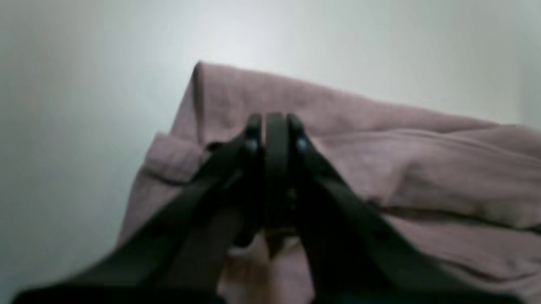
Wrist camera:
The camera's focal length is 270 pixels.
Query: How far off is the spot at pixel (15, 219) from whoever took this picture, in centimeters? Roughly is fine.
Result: 11 cm
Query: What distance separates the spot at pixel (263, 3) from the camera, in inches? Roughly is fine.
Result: 6 in
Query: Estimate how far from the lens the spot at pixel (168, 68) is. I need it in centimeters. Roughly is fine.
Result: 14 cm
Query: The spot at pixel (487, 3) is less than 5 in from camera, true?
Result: Nope
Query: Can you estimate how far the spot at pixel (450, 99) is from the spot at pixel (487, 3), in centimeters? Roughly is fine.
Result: 10 cm
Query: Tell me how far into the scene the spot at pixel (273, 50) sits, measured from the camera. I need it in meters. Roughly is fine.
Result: 0.15 m
